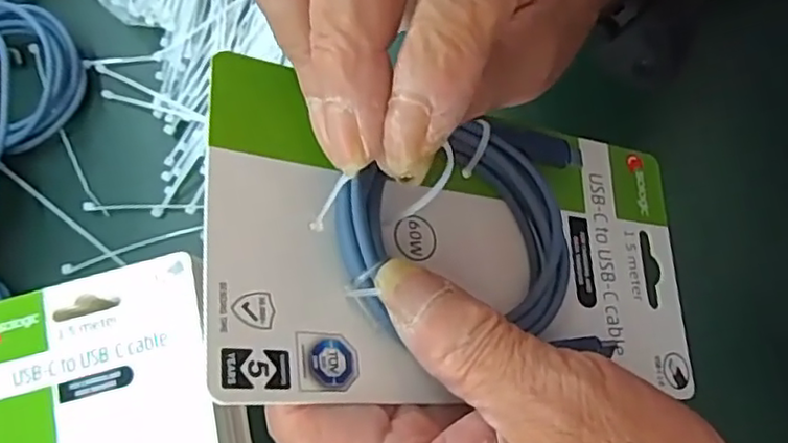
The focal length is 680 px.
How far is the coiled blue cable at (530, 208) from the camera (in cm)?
21.5
